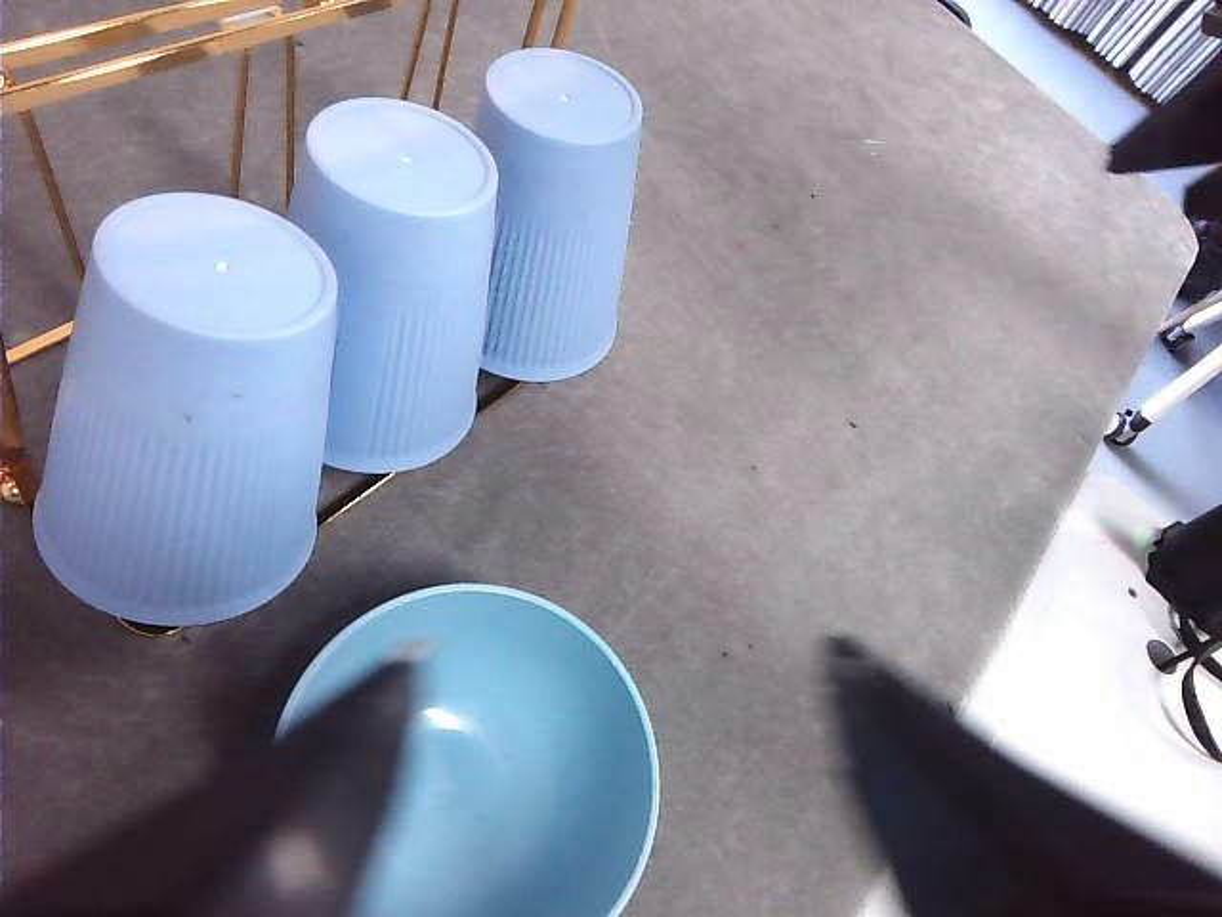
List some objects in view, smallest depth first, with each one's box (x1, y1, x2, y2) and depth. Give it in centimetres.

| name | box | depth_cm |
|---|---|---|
| light blue plastic cup | [34, 193, 336, 625] | 22.9 |
| light blue plastic cup | [290, 97, 496, 472] | 25.6 |
| light blue plastic cup | [477, 48, 643, 382] | 29.9 |
| light blue bowl | [279, 585, 659, 917] | 31.5 |

